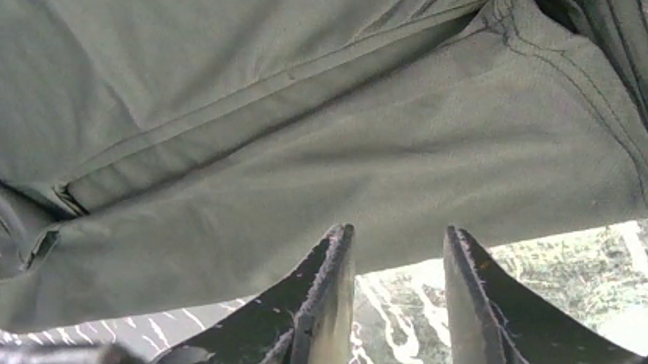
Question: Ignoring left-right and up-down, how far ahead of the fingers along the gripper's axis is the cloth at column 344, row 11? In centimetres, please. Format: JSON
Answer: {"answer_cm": 14.0}

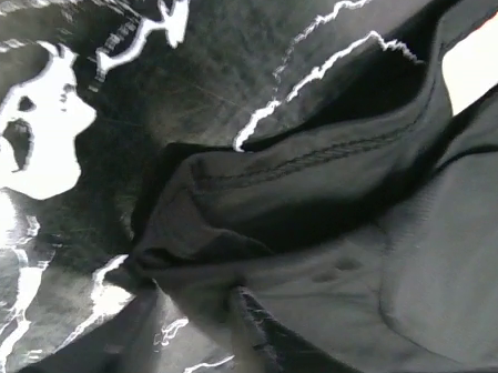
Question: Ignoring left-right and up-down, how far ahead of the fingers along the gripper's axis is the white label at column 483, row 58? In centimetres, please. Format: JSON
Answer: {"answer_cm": 5.0}

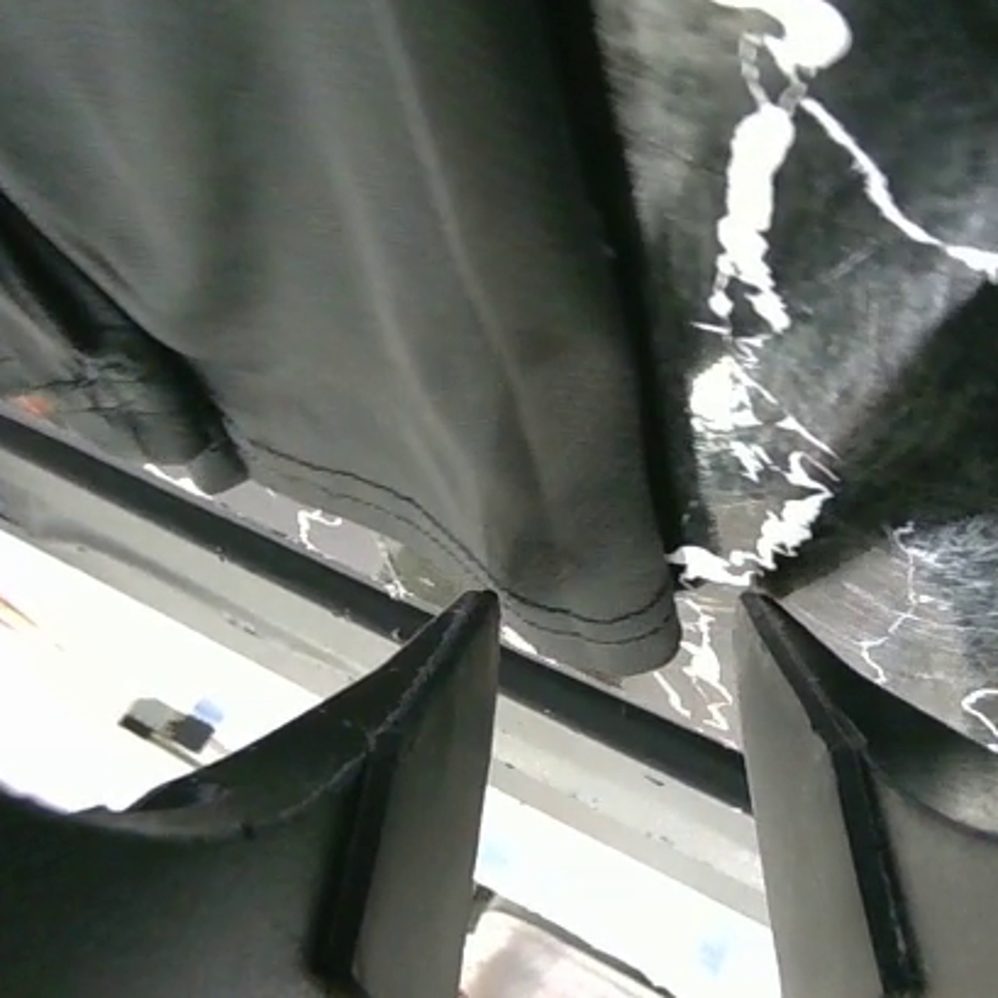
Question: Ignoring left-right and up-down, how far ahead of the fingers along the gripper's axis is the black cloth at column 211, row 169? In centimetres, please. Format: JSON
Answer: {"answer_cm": 2.5}

